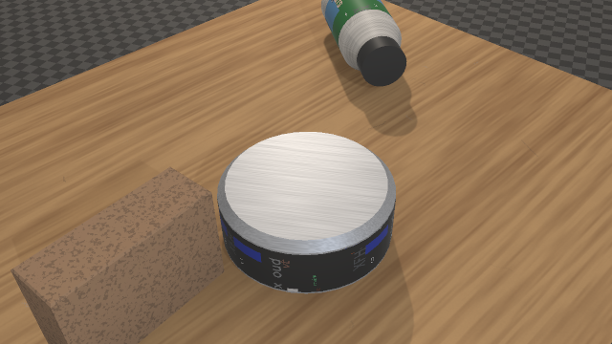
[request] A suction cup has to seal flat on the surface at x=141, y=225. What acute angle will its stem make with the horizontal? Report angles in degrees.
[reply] 90 degrees
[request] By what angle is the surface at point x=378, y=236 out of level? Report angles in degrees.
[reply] 90 degrees
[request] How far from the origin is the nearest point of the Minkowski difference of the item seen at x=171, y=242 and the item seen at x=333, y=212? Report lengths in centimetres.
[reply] 0.5 centimetres
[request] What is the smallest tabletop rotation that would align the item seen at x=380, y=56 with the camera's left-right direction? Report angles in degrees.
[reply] 79 degrees
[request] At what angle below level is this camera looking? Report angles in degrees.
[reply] 41 degrees
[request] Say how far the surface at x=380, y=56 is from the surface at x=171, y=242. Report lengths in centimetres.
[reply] 19.9 centimetres
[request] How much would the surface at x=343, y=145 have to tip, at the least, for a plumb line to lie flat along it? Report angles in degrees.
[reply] 90 degrees
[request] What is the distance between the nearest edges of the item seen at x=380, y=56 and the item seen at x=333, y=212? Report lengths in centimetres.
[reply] 8.6 centimetres
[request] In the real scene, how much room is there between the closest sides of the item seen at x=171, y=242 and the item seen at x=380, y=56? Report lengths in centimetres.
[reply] 16.3 centimetres
